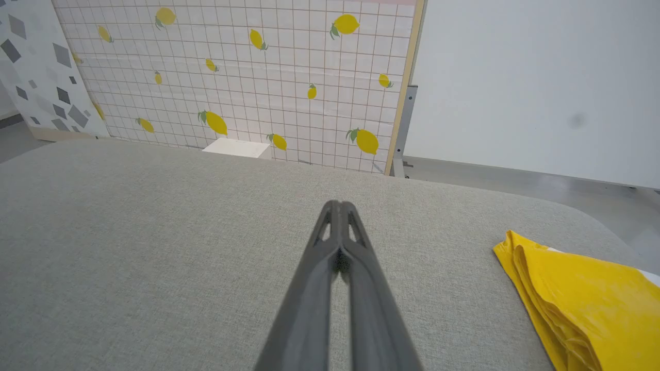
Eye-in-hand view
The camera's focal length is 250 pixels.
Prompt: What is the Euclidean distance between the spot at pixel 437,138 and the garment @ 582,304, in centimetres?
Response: I get 91.7 centimetres.

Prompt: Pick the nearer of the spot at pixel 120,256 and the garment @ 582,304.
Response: That's the garment @ 582,304.

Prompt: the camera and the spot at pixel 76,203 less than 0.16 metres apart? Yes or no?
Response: No

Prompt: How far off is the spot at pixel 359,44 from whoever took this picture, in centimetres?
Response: That's 75.6 centimetres.

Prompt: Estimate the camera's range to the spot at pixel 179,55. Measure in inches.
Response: 34.4 inches or so.

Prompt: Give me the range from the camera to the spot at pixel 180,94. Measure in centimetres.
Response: Roughly 96.1 centimetres.

